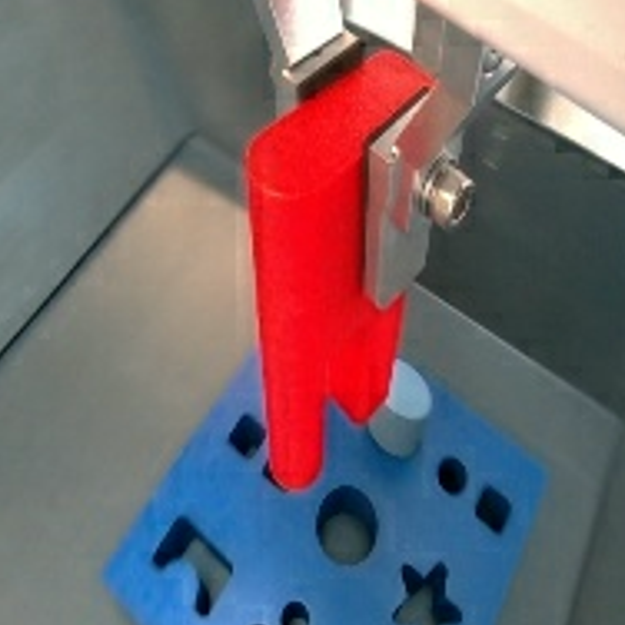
(1) Quick one: depth of point (380, 267)?
Solution: The camera is 13.6 cm from point (380, 267).
(2) Quick one: depth of point (254, 417)?
Solution: The camera is 39.3 cm from point (254, 417).
(3) Quick one: depth of point (8, 520)?
Solution: The camera is 41.2 cm from point (8, 520).
